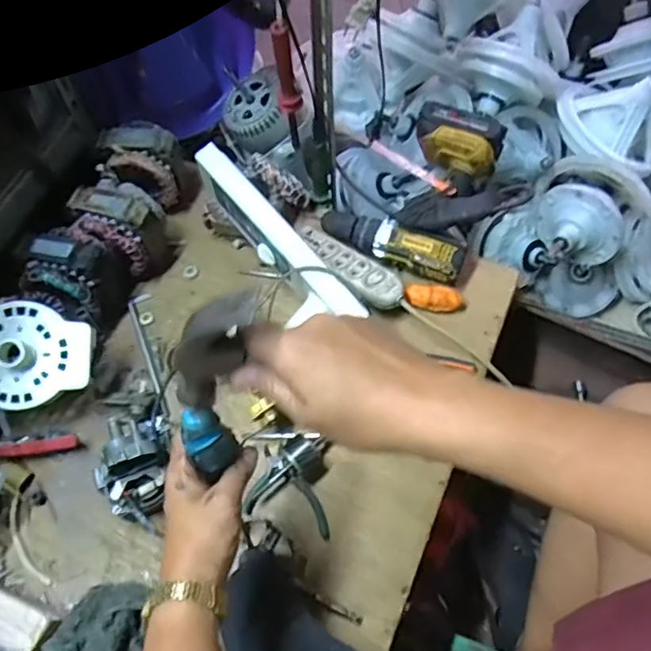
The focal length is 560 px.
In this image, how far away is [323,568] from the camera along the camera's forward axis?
0.581 metres

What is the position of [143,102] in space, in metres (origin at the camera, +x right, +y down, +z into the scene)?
(-0.279, -0.343, 0.875)

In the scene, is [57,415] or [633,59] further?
[633,59]

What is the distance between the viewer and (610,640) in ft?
1.332

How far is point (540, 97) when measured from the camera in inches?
31.00

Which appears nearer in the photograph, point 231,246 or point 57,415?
point 57,415

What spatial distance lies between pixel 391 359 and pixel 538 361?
68.0 cm

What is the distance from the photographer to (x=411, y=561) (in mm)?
578

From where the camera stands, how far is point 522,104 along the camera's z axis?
0.823 metres

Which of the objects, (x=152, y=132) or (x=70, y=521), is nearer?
(x=70, y=521)

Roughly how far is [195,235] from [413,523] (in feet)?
1.628

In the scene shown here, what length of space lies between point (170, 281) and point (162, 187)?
12.8 centimetres

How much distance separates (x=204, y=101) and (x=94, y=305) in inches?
15.82

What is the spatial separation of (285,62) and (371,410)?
484mm

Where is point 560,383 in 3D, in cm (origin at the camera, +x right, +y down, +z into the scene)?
(37.9, 9.4, 90.8)

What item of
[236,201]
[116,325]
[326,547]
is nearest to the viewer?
[326,547]

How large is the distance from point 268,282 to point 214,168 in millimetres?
165

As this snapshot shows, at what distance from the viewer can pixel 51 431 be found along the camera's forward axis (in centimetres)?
65.9

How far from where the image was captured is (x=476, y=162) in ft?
2.385

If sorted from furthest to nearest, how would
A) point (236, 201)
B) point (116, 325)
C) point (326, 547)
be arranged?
point (116, 325) > point (236, 201) > point (326, 547)

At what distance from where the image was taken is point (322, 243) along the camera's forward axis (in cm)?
74.8

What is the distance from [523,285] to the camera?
91.9 cm

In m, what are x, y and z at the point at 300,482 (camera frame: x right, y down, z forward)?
(-0.027, 0.174, 0.619)
